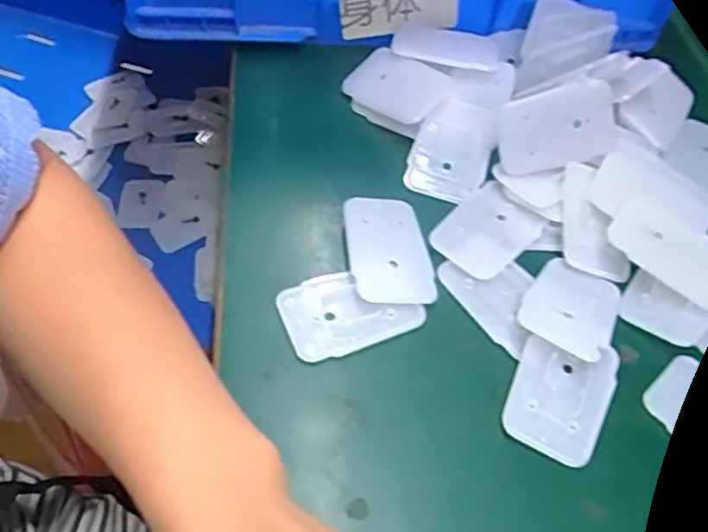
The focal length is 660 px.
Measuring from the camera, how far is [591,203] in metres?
0.38

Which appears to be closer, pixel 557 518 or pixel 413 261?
pixel 557 518

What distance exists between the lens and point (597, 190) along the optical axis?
0.38m

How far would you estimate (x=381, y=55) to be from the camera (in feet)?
1.45

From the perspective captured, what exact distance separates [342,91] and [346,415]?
0.730 feet

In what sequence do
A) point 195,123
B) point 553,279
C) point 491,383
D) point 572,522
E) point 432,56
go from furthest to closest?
point 195,123, point 432,56, point 553,279, point 491,383, point 572,522

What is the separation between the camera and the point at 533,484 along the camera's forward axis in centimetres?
29.6

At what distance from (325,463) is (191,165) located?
53.4 cm

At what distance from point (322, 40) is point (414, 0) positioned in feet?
0.23

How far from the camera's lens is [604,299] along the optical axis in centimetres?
35.2

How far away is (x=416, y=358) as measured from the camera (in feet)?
1.07

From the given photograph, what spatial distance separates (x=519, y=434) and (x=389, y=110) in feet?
0.71

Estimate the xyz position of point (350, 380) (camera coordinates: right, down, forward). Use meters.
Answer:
(-0.002, 0.055, 0.317)

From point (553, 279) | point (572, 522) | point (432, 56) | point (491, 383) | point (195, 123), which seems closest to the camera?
point (572, 522)

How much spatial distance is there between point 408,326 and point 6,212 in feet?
0.61

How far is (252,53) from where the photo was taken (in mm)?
460

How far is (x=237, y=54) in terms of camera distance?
45.8 cm

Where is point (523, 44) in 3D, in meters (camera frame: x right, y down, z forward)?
(0.115, -0.150, 0.450)

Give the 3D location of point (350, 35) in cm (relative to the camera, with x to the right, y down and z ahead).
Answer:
(-0.2, -16.4, 47.4)

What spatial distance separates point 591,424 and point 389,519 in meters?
0.10

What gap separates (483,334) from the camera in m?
0.34

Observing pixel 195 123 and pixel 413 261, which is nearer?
pixel 413 261

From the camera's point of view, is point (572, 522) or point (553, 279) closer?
point (572, 522)
